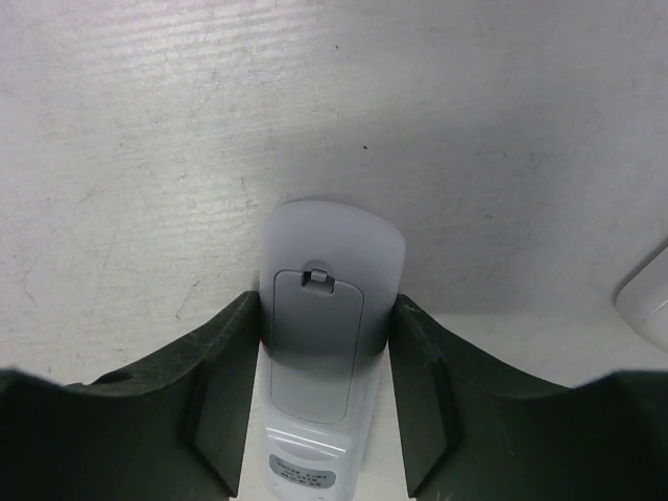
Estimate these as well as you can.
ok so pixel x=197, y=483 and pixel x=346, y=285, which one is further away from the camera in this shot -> pixel x=346, y=285
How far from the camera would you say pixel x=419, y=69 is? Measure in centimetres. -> 11.2
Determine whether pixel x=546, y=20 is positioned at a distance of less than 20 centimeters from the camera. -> yes
